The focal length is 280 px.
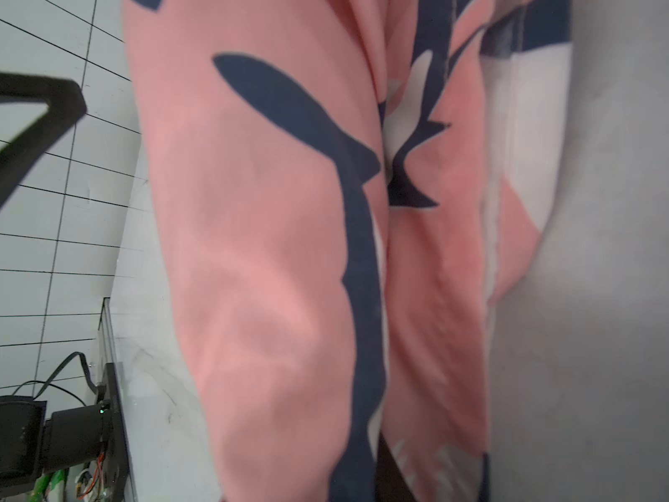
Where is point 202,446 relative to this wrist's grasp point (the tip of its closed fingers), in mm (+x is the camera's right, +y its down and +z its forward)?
(-86, 72, 90)

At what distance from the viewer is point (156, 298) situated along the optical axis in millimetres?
311

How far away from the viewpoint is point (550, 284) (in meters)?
0.068

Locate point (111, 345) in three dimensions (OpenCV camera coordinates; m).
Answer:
(-0.378, 0.149, 0.459)

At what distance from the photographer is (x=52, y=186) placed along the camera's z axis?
1.578 feet

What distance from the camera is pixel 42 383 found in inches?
20.98

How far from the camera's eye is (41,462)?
304 mm

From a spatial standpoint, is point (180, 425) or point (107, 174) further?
point (107, 174)

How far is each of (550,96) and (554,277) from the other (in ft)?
0.128

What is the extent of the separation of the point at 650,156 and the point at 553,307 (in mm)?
33

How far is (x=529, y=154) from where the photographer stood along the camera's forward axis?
0.069 m

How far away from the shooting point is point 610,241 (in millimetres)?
61

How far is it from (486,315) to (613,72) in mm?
57

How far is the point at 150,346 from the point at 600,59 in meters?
0.379

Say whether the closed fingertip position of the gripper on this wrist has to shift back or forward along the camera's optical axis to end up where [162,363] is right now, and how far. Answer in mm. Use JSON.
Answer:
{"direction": "forward", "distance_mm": 171}

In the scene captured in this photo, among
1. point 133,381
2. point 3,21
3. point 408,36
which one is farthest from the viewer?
point 3,21

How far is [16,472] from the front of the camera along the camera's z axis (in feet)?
0.921

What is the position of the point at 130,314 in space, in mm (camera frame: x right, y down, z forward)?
(-295, 85, 393)

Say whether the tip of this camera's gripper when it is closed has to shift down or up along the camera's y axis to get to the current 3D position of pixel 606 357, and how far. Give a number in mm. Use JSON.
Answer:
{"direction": "up", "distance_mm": 30}

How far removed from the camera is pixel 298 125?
5.9cm

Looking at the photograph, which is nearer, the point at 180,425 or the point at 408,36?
the point at 408,36

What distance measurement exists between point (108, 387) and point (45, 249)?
0.970 feet

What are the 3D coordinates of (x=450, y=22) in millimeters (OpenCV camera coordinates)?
(33, -60, 81)

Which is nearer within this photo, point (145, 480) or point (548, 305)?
point (548, 305)

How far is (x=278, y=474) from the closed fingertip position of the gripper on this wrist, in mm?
41

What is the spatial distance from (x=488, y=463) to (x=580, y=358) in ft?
0.109

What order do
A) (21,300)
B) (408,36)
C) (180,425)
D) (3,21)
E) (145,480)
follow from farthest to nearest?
(21,300) → (3,21) → (145,480) → (180,425) → (408,36)
